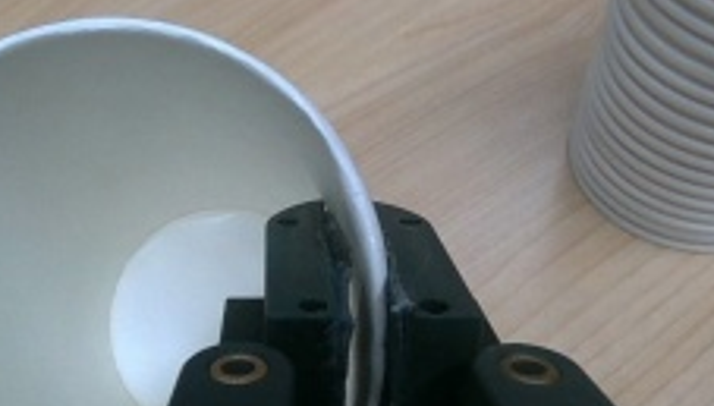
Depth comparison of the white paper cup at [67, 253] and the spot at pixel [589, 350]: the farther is the spot at pixel [589, 350].
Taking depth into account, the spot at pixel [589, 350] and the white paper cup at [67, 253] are 144 millimetres apart.
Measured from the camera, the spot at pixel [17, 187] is 132 millimetres away.
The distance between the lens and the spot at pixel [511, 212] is 227 millimetres.
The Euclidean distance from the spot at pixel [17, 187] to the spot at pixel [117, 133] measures 23 millimetres.
